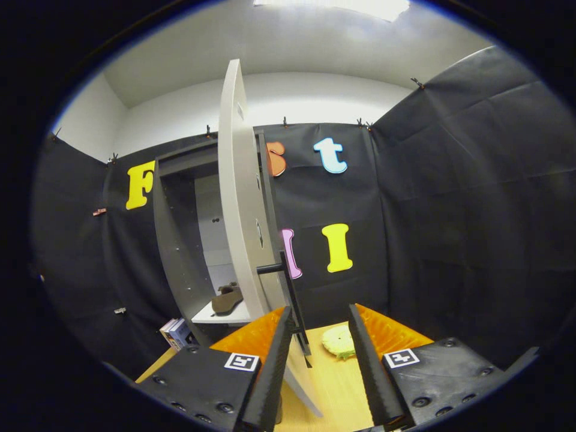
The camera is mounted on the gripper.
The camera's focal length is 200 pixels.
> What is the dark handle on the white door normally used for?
Pulling the door open or closed
> What's the range from the camera to the spot at [384, 181]? A rough figure will do.
About 1185 mm.
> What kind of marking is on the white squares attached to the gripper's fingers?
Black and white square marker patterns
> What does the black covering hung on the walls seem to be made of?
Fabric or flexible sheeting
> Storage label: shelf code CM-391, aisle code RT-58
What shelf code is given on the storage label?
CM-391
